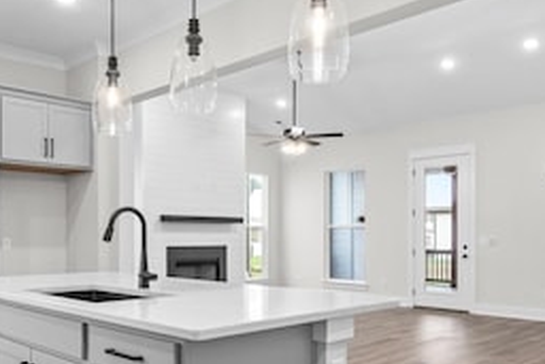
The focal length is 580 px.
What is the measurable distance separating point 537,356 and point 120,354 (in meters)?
4.79

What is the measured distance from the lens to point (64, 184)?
5.69 metres

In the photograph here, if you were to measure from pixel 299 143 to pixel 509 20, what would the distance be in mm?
2536

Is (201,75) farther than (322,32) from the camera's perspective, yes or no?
Yes

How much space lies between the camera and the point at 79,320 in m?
1.95

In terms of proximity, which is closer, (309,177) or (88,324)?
(88,324)

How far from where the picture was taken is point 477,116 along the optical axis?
8.47 meters

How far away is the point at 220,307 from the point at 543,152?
276 inches

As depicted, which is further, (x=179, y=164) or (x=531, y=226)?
(x=531, y=226)

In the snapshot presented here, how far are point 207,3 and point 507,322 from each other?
5570mm

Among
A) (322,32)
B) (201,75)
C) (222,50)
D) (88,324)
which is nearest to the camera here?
(88,324)

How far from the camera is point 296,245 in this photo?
1042 cm

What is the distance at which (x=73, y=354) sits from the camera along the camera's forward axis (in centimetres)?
198

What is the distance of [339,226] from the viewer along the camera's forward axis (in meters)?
10.0

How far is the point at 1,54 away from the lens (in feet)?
17.3

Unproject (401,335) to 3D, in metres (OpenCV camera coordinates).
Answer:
(1.41, 1.73, 6.47)

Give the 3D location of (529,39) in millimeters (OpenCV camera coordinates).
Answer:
(2643, -1456, 6513)

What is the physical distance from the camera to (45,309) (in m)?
2.08

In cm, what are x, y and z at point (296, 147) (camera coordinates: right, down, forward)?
(26, -39, 721)

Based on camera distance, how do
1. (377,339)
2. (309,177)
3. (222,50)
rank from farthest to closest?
(309,177)
(377,339)
(222,50)

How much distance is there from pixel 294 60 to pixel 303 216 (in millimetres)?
8116

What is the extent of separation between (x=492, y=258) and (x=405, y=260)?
126 centimetres

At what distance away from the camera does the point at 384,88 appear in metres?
8.11
